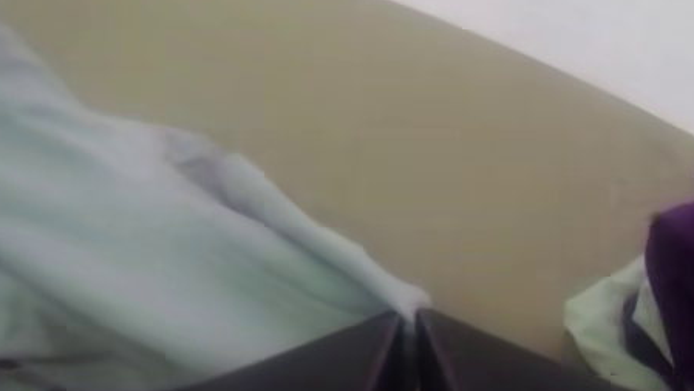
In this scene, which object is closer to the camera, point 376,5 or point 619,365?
point 619,365

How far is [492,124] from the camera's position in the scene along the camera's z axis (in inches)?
14.93

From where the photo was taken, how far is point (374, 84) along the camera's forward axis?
39.2 centimetres

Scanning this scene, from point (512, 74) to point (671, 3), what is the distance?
0.193 meters

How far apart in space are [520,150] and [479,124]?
1.40 inches

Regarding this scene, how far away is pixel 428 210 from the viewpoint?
33.1 centimetres

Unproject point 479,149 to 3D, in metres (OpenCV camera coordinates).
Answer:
(0.093, -0.033, 0.364)

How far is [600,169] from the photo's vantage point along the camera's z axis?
0.364m

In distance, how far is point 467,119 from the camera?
1.245ft

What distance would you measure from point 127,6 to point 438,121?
29.2cm

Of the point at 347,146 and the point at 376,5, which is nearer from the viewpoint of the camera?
the point at 347,146

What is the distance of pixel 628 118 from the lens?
1.321 ft

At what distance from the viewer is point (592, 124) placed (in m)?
0.392

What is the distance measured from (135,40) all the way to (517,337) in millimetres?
360

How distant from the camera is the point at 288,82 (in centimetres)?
38.5

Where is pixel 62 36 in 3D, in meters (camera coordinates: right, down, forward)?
(-0.250, -0.134, 0.399)

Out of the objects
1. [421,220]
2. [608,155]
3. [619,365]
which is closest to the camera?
[619,365]
